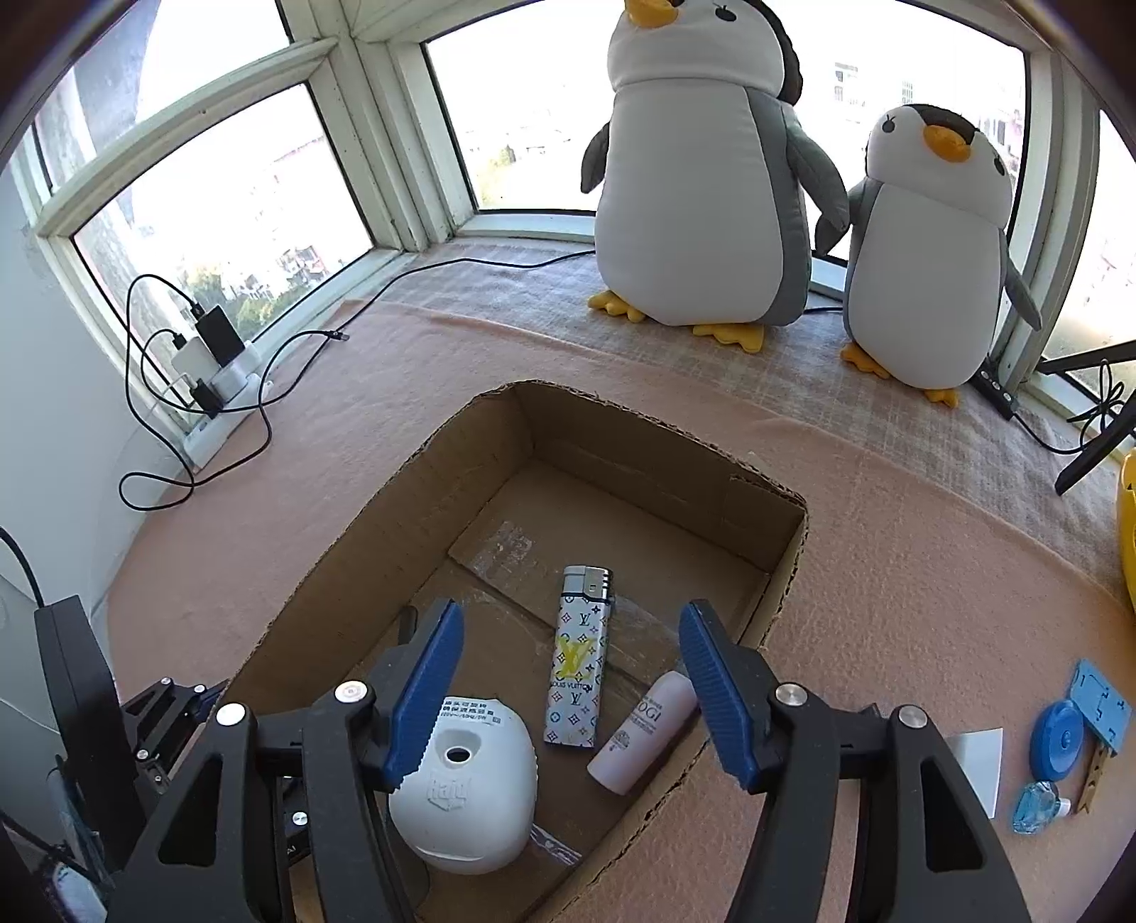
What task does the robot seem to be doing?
Picking up or placing items in a box
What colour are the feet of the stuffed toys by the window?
Yellow-orange
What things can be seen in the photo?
There is an open cardboard box with a lighter, a small bottle and a white plastic device in it, plus two plush penguins, a power strip with cables, some small items on the right and a robot gripper.
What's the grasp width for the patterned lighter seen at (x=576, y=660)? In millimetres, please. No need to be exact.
23 millimeters
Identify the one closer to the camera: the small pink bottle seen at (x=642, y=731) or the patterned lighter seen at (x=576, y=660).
the small pink bottle
